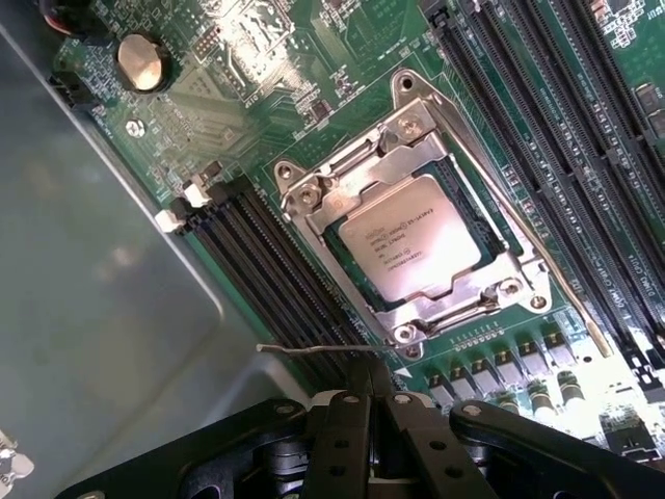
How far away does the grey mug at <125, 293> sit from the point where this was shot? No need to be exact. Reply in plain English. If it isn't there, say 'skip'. skip
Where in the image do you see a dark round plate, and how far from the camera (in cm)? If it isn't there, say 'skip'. skip
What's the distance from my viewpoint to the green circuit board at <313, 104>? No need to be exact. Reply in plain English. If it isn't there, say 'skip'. The estimated depth of the green circuit board at <313, 104> from the camera is 15 cm.
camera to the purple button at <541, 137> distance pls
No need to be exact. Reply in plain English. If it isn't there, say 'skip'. skip
